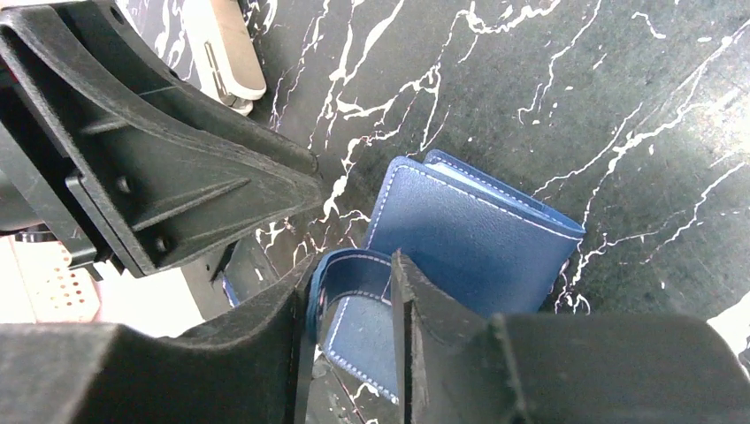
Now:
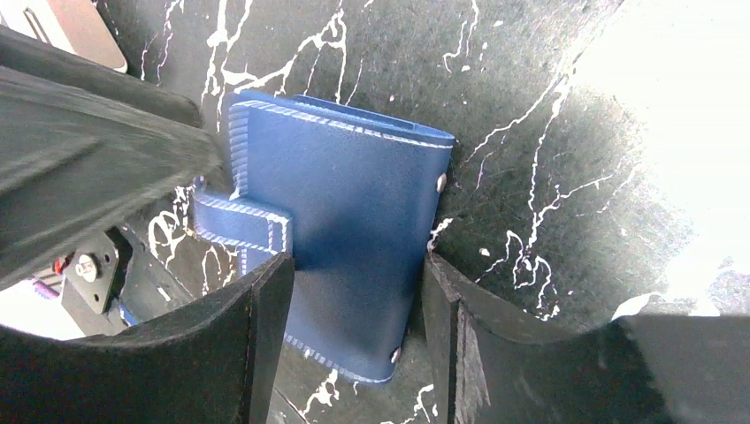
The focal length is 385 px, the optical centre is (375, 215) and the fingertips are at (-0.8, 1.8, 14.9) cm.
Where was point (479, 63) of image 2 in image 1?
[548, 119]
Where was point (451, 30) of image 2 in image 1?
[528, 89]
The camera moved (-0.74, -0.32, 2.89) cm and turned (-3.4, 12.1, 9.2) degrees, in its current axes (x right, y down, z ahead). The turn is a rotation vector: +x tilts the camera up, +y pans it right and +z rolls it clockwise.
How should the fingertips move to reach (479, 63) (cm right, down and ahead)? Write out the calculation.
In image 1: (548, 119)
Lens distortion: small
With the camera's turn undone = (548, 119) rotated by (3.4, -12.1, -9.2) degrees = (442, 82)
Parallax in x = 442 − 479 = -37 px
Pixels from centre = 442 − 375 = 67 px
Depth = (focal length × move right − pixels from centre × move ahead) ÷ parallax = (385 × (-0.74) − 67 × 2.89) ÷ (-37) = (-284.9 − 193.63) ÷ (-37) = -478.53 ÷ (-37) = 12.9 cm
Right of the camera = (x − centre x) × depth ÷ focal length = (479 − 375) × 12.9 ÷ 385 = 3.5 cm
Down from the camera = (y − centre y) × depth ÷ focal length = (63 − 215) × 12.9 ÷ 385 = -5.1 cm
From the fingertips = (right, down, depth) − fingertips = (3.5, -5.1, 12.9) − (-0.8, 1.8, 14.9) = (4.3, -6.9, -2.0) cm
Between the fingers? no
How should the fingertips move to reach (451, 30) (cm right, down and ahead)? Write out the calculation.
In image 1: (528, 89)
Lens distortion: small
With the camera's turn undone = (528, 89) rotated by (3.4, -12.1, -9.2) degrees = (420, 55)
Parallax in x = 420 − 451 = -31 px
Pixels from centre = 420 − 375 = 45 px
Depth = (focal length × move right − pixels from centre × move ahead) ÷ parallax = (385 × (-0.74) − 45 × 2.89) ÷ (-31) = (-284.9 − 130.05) ÷ (-31) = -414.95 ÷ (-31) = 13.4 cm
Right of the camera = (x − centre x) × depth ÷ focal length = (451 − 375) × 13.4 ÷ 385 = 2.6 cm
Down from the camera = (y − centre y) × depth ÷ focal length = (30 − 215) × 13.4 ÷ 385 = -6.4 cm
From the fingertips = (right, down, depth) − fingertips = (2.6, -6.4, 13.4) − (-0.8, 1.8, 14.9) = (3.4, -8.2, -1.5) cm
Between the fingers? no
